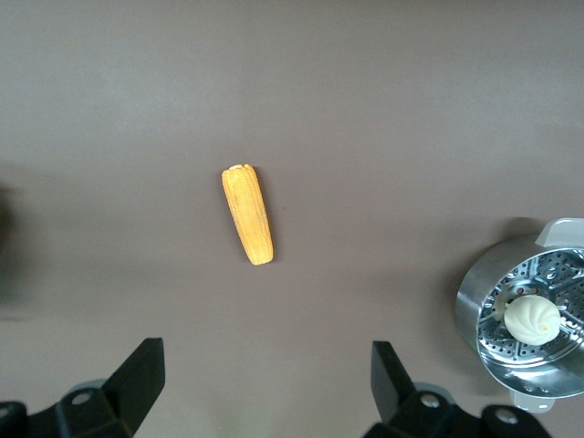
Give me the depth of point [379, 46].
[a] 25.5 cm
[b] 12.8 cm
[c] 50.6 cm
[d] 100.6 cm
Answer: c
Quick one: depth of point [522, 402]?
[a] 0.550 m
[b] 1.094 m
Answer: a
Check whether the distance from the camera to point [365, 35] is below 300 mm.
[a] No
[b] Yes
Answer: a
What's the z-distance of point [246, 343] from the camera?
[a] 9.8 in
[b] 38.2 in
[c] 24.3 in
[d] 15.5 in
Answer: c
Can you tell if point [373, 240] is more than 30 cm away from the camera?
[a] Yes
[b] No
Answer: a
